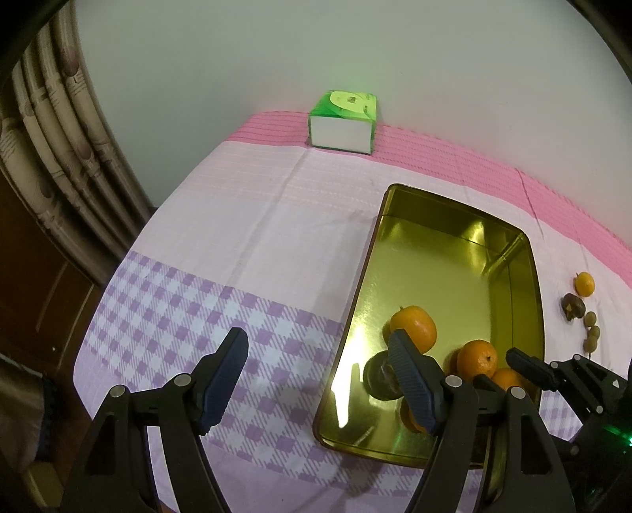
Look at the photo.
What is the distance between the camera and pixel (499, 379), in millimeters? 141 millimeters
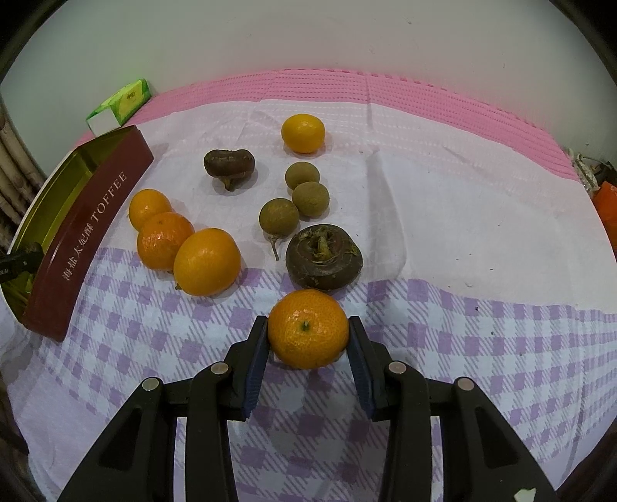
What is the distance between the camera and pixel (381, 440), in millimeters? 95 millimeters
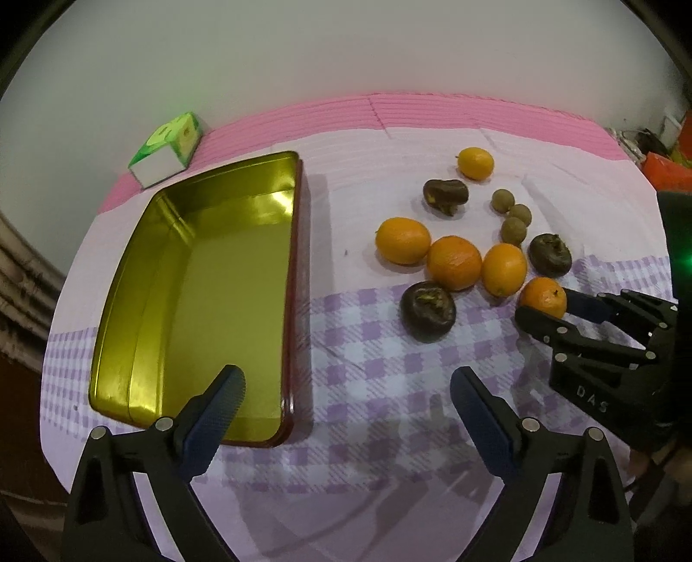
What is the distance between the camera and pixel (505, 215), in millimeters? 220 millimeters
